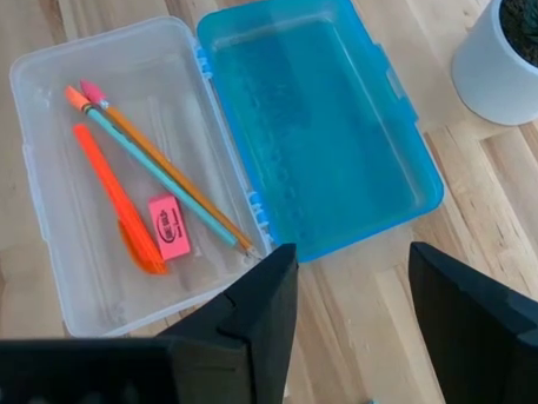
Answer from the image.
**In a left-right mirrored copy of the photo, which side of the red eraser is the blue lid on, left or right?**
left

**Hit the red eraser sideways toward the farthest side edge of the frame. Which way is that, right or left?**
right

